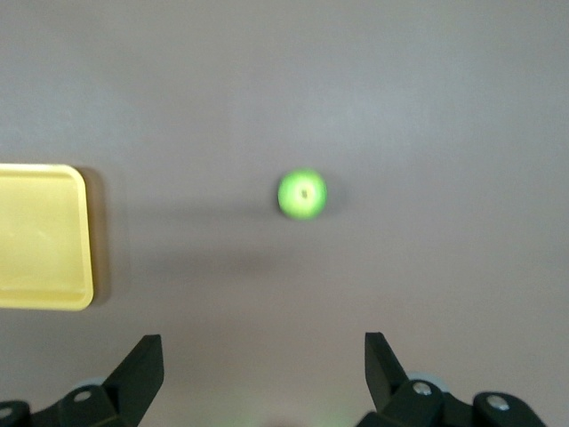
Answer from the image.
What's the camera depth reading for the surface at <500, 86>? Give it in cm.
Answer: 54.9 centimetres
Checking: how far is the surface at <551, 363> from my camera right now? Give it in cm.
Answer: 63.3 centimetres
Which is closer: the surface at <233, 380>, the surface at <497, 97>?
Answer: the surface at <497, 97>
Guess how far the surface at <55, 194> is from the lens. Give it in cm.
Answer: 61.2 centimetres
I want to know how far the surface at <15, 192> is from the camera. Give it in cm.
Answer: 61.5 centimetres
